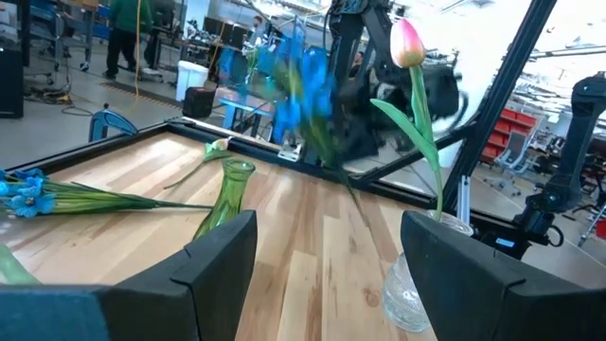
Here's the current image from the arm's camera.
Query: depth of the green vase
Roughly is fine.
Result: 338mm
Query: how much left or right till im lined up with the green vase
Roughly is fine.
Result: Left: 83mm
